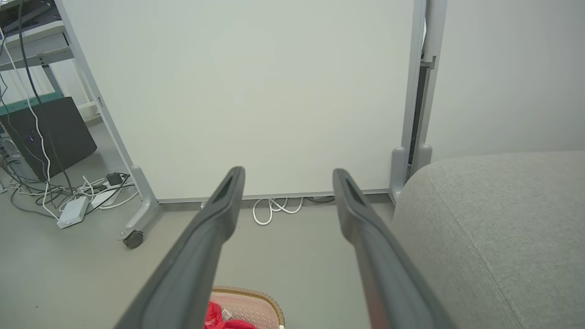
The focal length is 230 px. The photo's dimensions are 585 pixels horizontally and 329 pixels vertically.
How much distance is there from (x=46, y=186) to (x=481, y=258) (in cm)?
199.4

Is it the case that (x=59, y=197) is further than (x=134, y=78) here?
Yes

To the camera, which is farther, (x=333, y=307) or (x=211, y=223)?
(x=333, y=307)

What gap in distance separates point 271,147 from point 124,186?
0.970m

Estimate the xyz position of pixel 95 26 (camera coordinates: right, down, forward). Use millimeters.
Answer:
(-567, -396, 617)

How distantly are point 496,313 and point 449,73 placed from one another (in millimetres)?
592

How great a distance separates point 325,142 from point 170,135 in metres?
0.527

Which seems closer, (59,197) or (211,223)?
(211,223)

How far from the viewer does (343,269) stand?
0.620m

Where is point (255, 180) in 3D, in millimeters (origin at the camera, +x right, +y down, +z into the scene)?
(-129, 65, 821)

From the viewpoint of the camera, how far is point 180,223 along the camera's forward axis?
878mm

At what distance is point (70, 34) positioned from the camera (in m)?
0.629

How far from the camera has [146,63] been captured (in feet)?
2.151

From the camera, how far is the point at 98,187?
1.165 metres

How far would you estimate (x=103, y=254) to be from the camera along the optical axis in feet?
2.583

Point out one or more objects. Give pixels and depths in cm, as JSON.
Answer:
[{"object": "clothing", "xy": [215, 318], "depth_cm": 45.0}, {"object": "basket", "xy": [258, 301], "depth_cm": 43.0}, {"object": "seat", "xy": [493, 219], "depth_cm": 27.0}]

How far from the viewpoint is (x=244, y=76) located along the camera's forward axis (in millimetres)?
647

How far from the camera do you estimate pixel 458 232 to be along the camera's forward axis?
28.6cm
